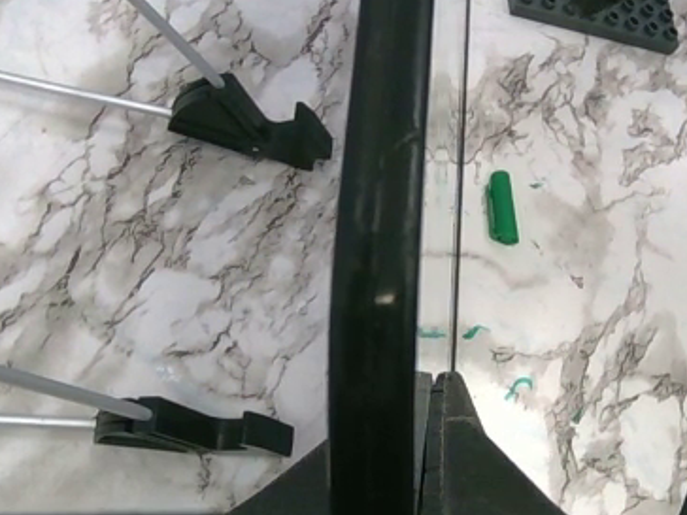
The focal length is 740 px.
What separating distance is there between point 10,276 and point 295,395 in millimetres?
125

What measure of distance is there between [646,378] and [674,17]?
288mm

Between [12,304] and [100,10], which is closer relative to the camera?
[12,304]

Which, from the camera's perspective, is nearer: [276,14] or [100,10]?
[100,10]

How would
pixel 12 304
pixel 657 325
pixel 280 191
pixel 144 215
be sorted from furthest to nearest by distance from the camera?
pixel 657 325 > pixel 280 191 > pixel 144 215 > pixel 12 304

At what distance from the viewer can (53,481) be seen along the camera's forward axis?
29.2cm

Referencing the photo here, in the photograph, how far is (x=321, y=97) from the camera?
40.1cm

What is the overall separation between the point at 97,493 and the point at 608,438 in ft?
0.784

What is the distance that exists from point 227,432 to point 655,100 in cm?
35.6

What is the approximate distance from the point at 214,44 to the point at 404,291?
1.161ft

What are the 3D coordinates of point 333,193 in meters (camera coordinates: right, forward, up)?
(-0.004, 0.378, 0.032)

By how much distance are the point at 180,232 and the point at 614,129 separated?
27.5cm

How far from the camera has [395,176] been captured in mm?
68

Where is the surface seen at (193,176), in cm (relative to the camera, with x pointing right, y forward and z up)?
(-6.9, 36.1, 3.7)

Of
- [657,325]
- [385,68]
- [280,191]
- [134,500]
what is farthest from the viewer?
[657,325]

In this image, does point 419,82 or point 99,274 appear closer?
point 419,82

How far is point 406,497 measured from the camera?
0.071 metres

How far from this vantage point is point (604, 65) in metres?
0.476

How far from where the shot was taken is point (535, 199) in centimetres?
41.2

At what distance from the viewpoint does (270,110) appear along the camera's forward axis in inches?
15.29

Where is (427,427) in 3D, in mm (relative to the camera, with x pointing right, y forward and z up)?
(13, 110, -26)

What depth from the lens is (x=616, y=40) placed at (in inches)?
19.19

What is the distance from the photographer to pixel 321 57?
0.412 m
